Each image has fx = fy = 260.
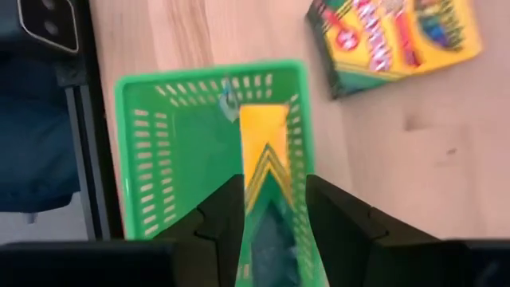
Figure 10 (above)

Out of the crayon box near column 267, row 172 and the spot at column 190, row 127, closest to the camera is the crayon box near column 267, row 172.
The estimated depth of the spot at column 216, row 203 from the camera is 7.6 cm.
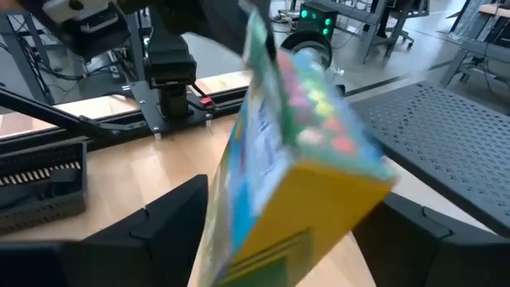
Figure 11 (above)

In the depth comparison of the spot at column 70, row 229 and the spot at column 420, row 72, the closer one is the spot at column 70, row 229.
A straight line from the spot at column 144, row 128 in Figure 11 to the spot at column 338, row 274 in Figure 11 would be 40.5 cm long.
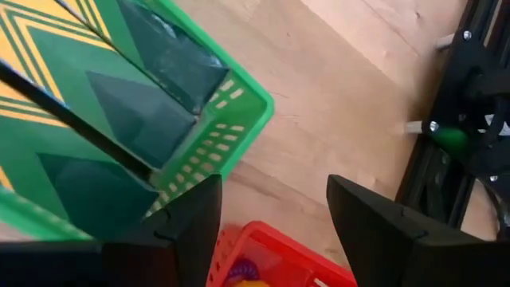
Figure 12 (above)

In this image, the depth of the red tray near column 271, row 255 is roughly 20.0 cm.
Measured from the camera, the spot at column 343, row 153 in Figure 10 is 21.8 cm away.
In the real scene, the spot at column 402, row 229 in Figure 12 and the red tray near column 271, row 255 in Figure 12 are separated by 15.3 cm, point to point.
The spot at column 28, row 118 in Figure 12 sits 8.7 cm from the camera.
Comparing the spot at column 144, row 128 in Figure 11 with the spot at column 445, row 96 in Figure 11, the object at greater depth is the spot at column 144, row 128 in Figure 11.
